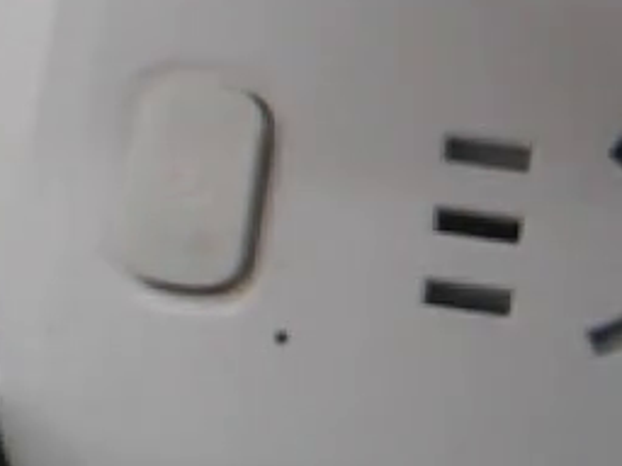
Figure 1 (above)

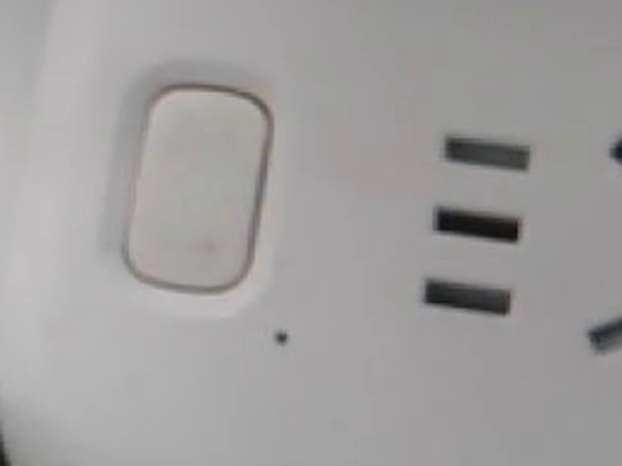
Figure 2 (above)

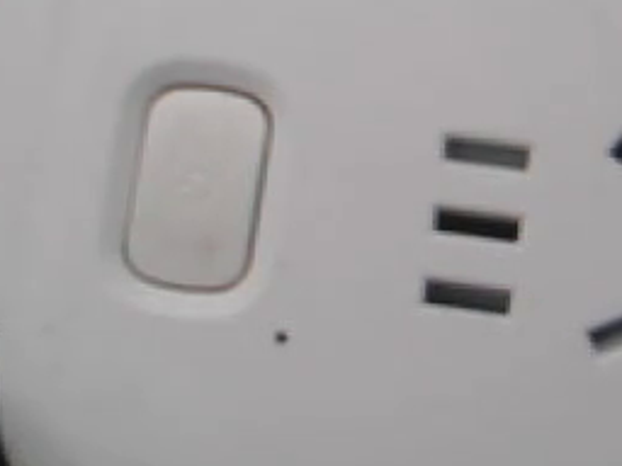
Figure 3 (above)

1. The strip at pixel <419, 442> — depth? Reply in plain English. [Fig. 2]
Relative to the camera, the strip at pixel <419, 442> sits at a depth of 9.7 cm.
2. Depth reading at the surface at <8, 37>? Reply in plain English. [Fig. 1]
The surface at <8, 37> has a depth from the camera of 13.6 cm.
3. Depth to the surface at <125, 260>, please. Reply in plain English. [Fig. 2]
Measured from the camera, the surface at <125, 260> is 10.1 cm away.
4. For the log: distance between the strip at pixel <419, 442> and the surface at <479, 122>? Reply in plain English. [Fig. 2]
distance from the strip at pixel <419, 442> to the surface at <479, 122> is roughly 2.7 cm
